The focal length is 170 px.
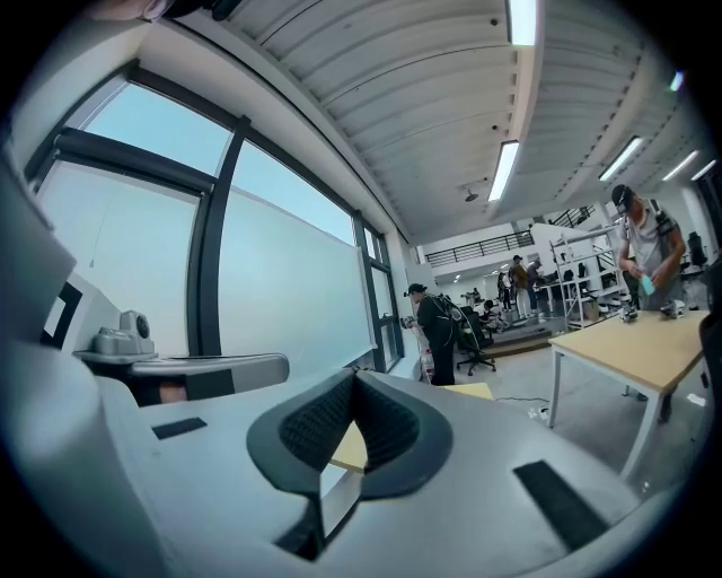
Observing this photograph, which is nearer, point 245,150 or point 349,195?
point 245,150

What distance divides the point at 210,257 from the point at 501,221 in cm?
463.3

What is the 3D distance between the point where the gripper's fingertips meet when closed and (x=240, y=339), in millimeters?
866

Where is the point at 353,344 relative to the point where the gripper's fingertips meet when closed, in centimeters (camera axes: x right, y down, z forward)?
(-3.1, 49.3, 148.1)

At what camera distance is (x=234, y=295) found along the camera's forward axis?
749 mm

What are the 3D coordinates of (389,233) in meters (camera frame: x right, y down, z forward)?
(0.583, -0.995, 2.973)

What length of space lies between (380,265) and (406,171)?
4.498 ft

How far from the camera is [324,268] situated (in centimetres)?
145.5

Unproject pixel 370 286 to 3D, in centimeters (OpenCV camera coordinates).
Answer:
(15.8, -2.3, 206.4)

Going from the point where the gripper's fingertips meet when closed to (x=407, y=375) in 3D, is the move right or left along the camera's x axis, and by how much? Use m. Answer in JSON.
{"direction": "right", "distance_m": 0.604}

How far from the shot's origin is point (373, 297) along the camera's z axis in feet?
6.702

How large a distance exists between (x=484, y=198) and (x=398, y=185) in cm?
174.1

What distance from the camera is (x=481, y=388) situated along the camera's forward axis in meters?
0.677

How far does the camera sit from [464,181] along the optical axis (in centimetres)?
207.1

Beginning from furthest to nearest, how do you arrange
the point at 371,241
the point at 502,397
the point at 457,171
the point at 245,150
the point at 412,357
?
the point at 371,241, the point at 412,357, the point at 457,171, the point at 502,397, the point at 245,150

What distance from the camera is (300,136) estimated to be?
3.536 ft

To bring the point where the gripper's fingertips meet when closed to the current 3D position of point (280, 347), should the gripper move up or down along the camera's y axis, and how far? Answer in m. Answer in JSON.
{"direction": "down", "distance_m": 0.290}

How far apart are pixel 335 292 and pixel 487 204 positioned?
3.429m

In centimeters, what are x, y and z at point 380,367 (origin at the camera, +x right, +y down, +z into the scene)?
(26.9, 92.2, 186.4)

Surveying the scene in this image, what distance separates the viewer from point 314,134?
42.87 inches

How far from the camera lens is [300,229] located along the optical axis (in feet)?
4.227

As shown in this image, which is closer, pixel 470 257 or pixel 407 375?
pixel 407 375

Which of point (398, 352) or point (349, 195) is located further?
point (398, 352)

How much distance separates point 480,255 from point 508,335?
249.1 centimetres

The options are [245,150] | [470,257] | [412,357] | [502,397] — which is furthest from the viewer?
[470,257]

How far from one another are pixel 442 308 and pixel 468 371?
4.115 feet

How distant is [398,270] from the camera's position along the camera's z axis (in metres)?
2.823
